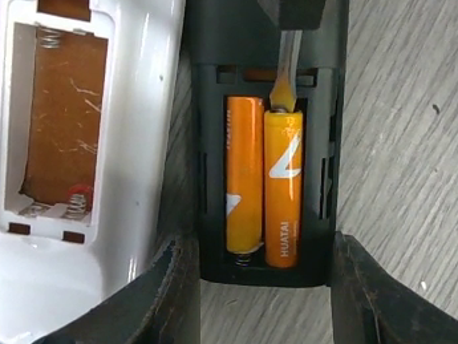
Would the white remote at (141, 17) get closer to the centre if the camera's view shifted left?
yes

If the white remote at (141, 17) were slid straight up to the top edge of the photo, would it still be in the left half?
yes

